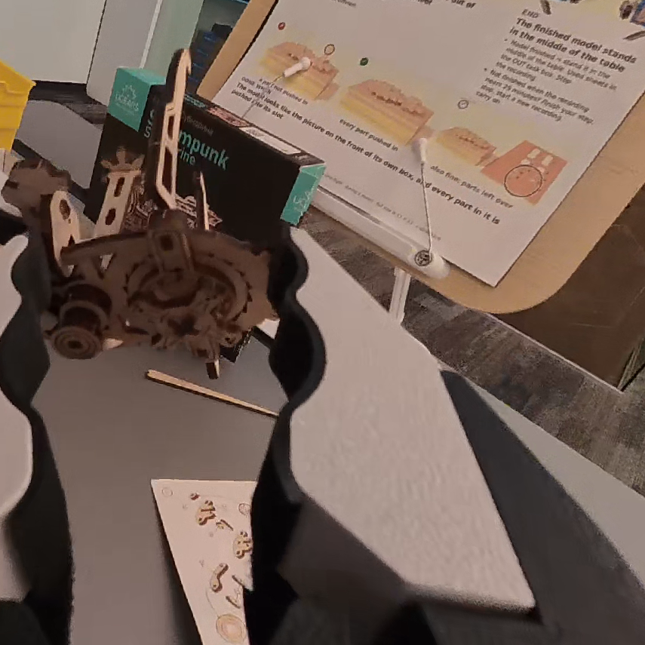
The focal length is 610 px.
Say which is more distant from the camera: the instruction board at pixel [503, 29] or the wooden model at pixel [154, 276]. The instruction board
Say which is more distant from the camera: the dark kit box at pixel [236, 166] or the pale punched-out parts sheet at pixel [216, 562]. The dark kit box
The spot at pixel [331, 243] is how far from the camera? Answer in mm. Approx. 2868 mm
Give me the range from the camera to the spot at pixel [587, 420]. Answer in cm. Approx. 245 cm
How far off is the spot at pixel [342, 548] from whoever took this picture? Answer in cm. Approx. 7 cm
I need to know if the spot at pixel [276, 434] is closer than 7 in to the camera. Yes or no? Yes
